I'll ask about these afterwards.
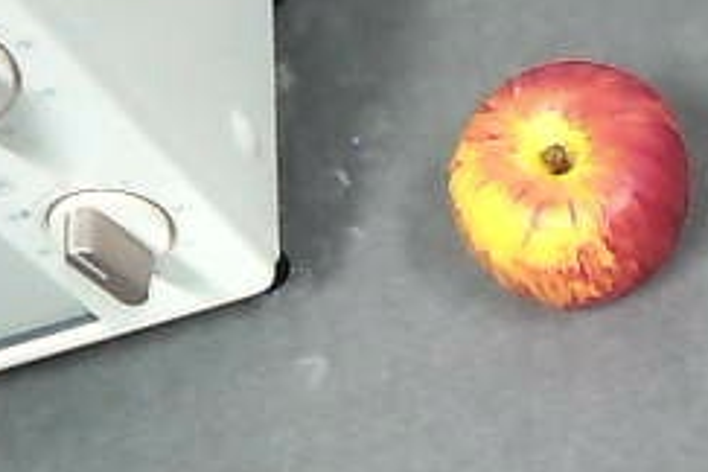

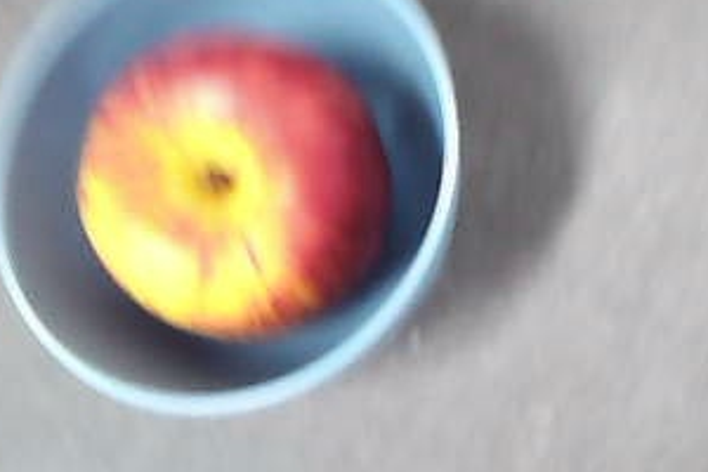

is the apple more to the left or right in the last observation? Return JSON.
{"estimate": "left"}
